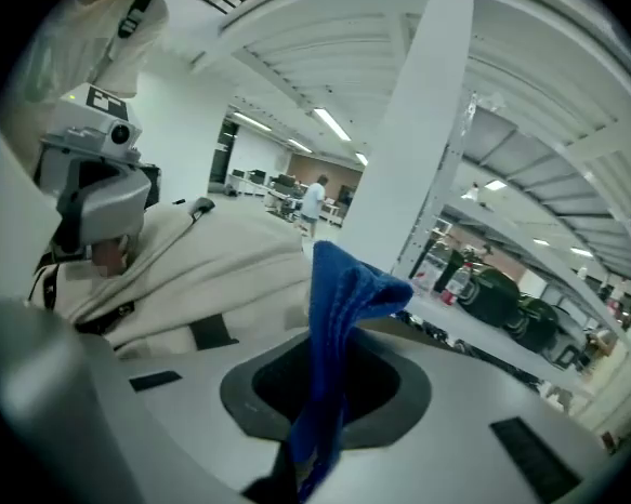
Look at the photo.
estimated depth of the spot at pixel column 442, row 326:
505 millimeters.
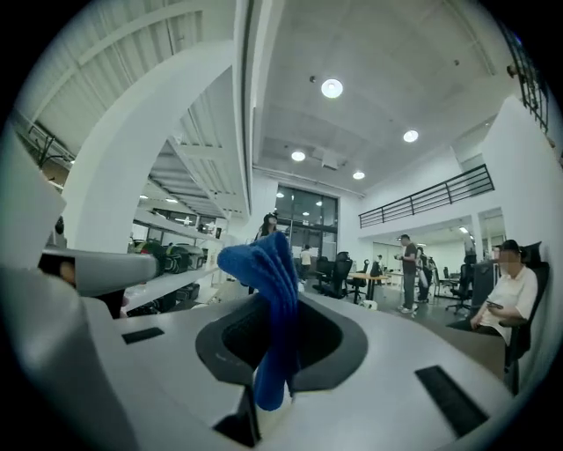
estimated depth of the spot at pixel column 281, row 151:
5820 millimeters.
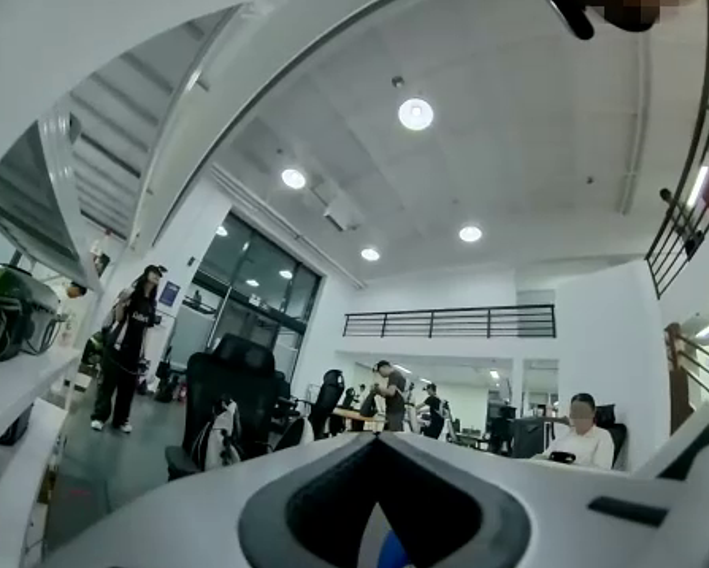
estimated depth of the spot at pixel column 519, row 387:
4007 millimeters.
